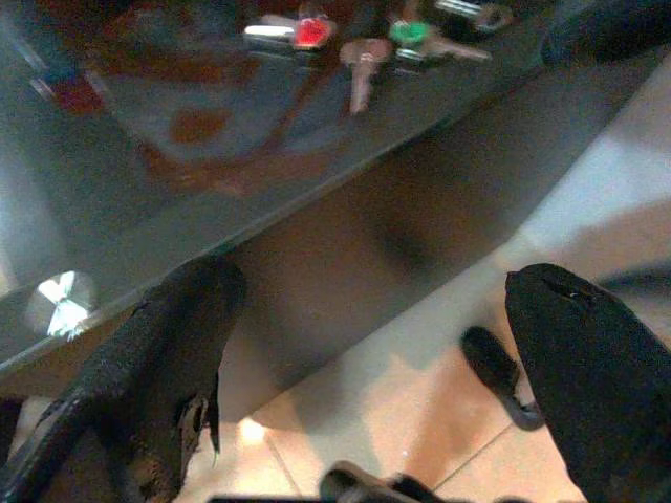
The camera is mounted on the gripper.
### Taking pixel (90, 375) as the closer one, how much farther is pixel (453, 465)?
~60.8 cm

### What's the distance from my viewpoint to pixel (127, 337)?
~6.7 cm

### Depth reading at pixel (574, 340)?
~7.5 cm

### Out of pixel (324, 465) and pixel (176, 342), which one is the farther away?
pixel (324, 465)

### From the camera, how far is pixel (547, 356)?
~8.2 cm

